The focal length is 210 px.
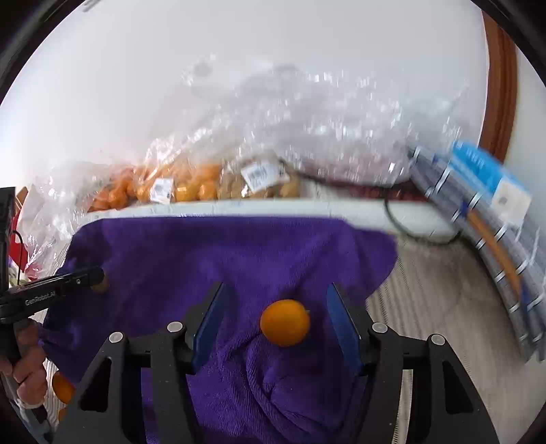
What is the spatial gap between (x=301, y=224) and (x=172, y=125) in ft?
0.949

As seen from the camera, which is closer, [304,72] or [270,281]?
[270,281]

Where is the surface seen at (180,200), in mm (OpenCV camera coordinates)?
(-129, -41, 258)

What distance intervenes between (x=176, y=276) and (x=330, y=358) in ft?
0.527

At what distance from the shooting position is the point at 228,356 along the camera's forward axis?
134 millimetres

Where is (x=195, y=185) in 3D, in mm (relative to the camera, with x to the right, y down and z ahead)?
(-110, -63, 265)

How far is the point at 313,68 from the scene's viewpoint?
0.802ft

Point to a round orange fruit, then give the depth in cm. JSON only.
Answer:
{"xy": [285, 323], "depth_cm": 12.8}

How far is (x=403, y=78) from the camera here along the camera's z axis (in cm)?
22.9

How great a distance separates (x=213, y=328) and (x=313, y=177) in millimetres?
246

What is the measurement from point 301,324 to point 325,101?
0.270 metres

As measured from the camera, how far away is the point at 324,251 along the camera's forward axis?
0.568 ft

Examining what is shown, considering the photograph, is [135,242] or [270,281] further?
[135,242]

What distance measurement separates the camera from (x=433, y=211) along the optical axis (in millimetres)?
193

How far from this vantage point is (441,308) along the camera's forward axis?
14.4cm

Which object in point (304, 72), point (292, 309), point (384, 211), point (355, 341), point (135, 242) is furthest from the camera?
point (304, 72)

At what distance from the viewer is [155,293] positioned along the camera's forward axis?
178 millimetres

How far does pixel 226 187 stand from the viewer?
25.8 centimetres
